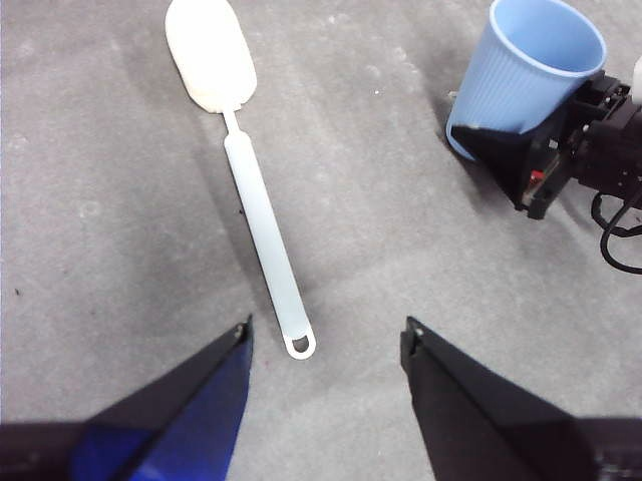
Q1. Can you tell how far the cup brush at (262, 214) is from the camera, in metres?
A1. About 0.31 metres from the camera.

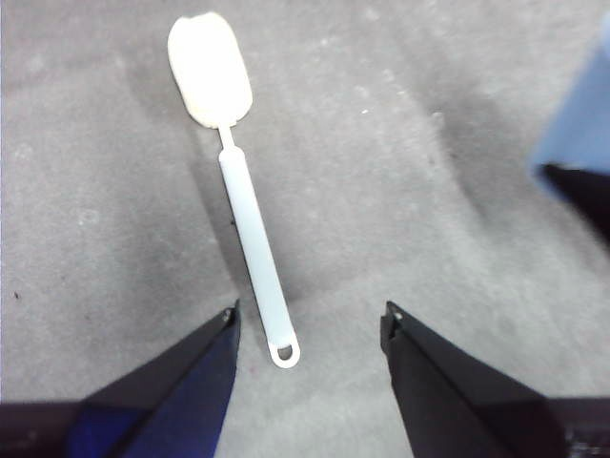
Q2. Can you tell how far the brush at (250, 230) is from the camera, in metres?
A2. About 0.31 metres from the camera.

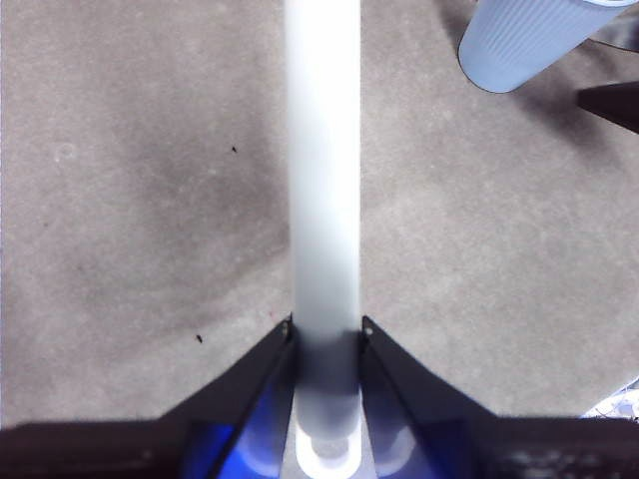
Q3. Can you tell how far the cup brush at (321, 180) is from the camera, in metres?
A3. About 0.11 metres from the camera.

